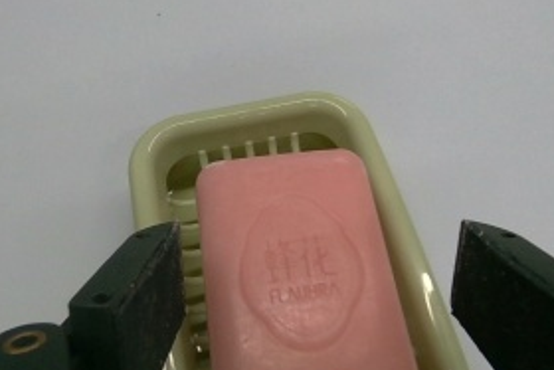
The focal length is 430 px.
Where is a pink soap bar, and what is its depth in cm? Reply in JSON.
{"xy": [303, 285], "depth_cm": 11.4}
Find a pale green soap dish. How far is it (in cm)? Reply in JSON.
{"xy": [432, 285], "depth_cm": 13.0}
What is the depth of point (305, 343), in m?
0.109
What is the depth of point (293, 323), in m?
0.110
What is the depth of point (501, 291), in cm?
8.2
